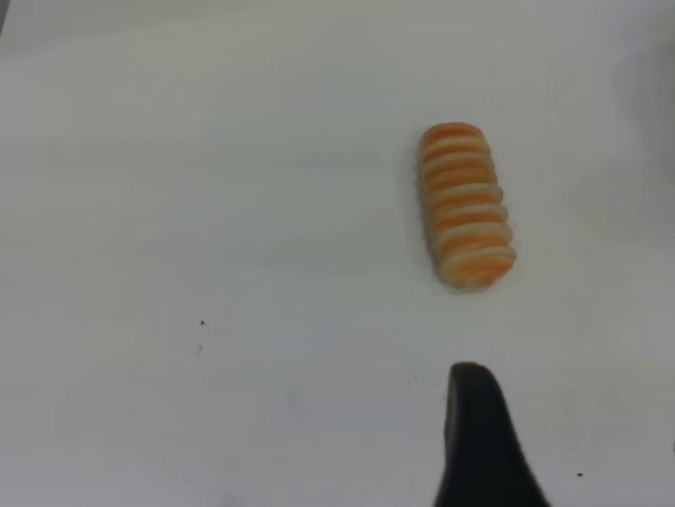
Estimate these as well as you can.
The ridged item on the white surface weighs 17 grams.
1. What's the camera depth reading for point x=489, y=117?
24 in
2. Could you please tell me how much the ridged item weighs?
17 grams
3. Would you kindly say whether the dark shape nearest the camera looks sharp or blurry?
It looks blurry.
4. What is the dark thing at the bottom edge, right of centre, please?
Probably a gripper finger.
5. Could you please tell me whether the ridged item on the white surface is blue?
No, it's orange and cream.
